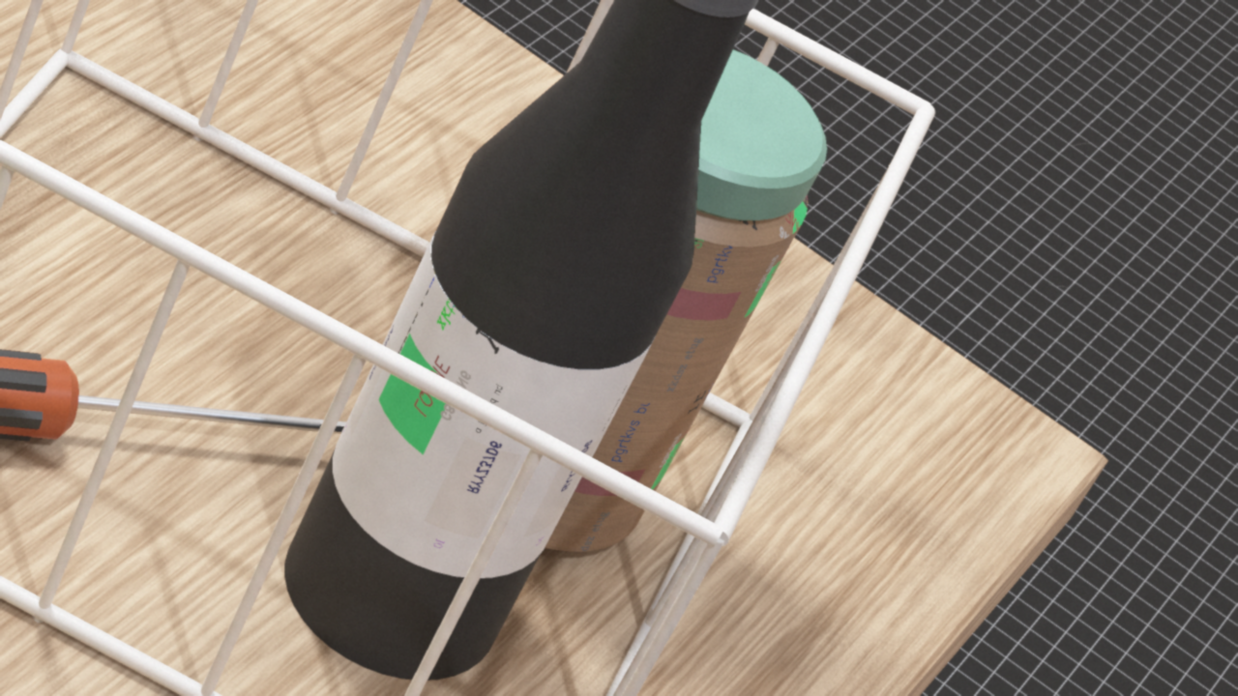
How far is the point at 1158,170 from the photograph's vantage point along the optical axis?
8.454ft

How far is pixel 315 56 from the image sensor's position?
112.7cm

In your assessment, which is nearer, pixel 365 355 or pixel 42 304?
pixel 365 355

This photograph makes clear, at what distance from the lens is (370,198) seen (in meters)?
1.086

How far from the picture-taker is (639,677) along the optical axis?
2.821 feet

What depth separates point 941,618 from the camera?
3.427 feet

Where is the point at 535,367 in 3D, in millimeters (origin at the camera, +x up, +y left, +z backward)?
(-5, 20, -874)

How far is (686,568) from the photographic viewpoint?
0.906 m

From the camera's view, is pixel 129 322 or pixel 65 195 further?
pixel 129 322

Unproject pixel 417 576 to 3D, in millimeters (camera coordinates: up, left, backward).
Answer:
(-58, 51, -920)

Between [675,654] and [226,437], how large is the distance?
135 mm

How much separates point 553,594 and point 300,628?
8.0 cm

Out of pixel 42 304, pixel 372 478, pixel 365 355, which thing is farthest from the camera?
pixel 42 304

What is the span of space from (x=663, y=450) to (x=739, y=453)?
3.7 centimetres

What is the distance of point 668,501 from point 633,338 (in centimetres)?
6.0

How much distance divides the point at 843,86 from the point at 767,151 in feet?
5.202

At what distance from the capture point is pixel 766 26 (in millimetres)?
995

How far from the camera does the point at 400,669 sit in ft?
3.090

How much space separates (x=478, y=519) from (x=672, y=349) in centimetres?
7.7

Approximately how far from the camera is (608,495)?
983 millimetres

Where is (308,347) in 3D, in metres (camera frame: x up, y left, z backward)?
(0.000, 0.088, -1.026)

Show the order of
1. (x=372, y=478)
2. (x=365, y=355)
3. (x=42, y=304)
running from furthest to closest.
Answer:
(x=42, y=304)
(x=372, y=478)
(x=365, y=355)

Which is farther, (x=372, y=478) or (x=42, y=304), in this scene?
(x=42, y=304)
